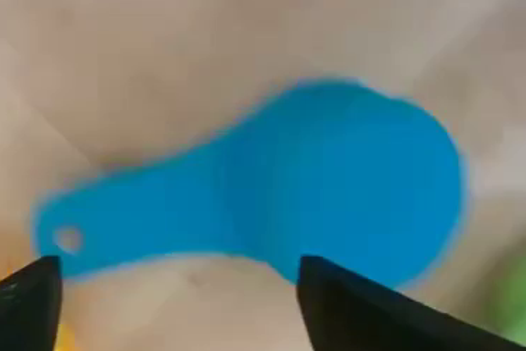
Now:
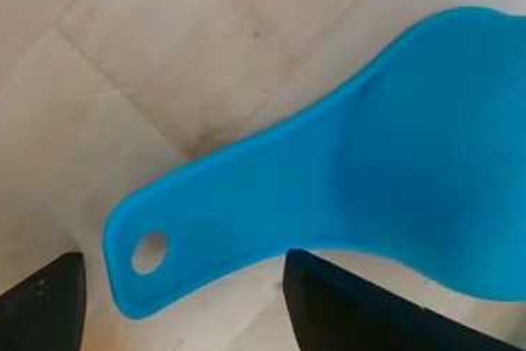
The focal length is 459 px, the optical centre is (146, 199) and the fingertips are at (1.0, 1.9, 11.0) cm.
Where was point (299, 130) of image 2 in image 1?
[186, 160]
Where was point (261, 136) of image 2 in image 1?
[160, 162]
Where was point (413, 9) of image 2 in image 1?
[284, 78]
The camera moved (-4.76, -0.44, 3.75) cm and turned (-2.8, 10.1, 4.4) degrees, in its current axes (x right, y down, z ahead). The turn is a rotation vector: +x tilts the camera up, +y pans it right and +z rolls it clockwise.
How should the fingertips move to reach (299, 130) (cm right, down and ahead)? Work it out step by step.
Match in image 1: (186, 160)
Lens distortion: small
With the camera's turn undone = (186, 160) rotated by (2.8, -10.1, -4.4) degrees = (101, 137)
Shift in x = 101 - 299 = -198 px
Pixels from centre = 101 - 146 = -45 px
Depth = (focal length * move right - pixels from centre * move ahead) / shift = (459 * (-4.76) - (-45) * 3.75) / (-198) = (-2184.84 - (-168.75)) / (-198) = -2016.09 / (-198) = 10.2 cm
Right of the camera = (x - centre x) * depth / focal length = (299 - 146) * 10.2 / 459 = 3.4 cm
Down from the camera = (y - centre y) * depth / focal length = (130 - 199) * 10.2 / 459 = -1.5 cm
Offset = (right, down, depth) - fingertips = (3.4, -1.5, 10.2) - (1.0, 1.9, 11.0) = (2.4, -3.4, -0.8) cm
If I closed now, would that point be between the fingertips? no
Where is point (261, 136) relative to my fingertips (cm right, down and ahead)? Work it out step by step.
Match in image 1: (160, 162)
Lens distortion: small
With the camera's turn undone = (160, 162) rotated by (2.8, -10.1, -4.4) degrees = (75, 141)
Shift in x = 75 - 261 = -186 px
Pixels from centre = 75 - 146 = -71 px
Depth = (focal length * move right - pixels from centre * move ahead) / shift = (459 * (-4.76) - (-71) * 3.75) / (-186) = (-2184.84 - (-266.25)) / (-186) = -1918.59 / (-186) = 10.3 cm
Right of the camera = (x - centre x) * depth / focal length = (261 - 146) * 10.3 / 459 = 2.6 cm
Down from the camera = (y - centre y) * depth / focal length = (136 - 199) * 10.3 / 459 = -1.4 cm
Offset = (right, down, depth) - fingertips = (2.6, -1.4, 10.3) - (1.0, 1.9, 11.0) = (1.6, -3.3, -0.7) cm
If I closed now, would that point be between the fingertips? no
